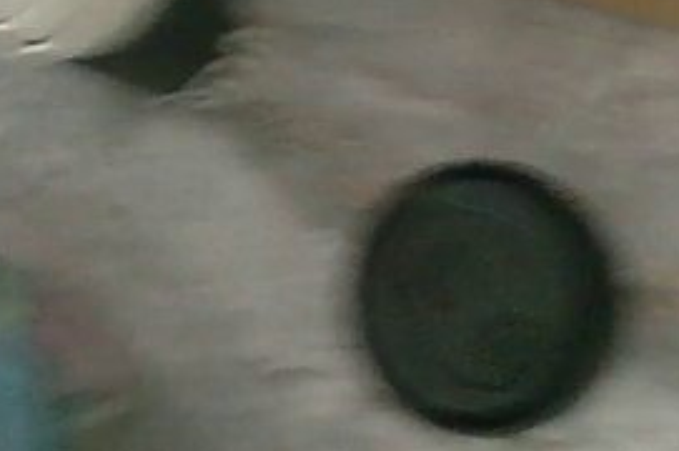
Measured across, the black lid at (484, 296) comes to 8 cm.
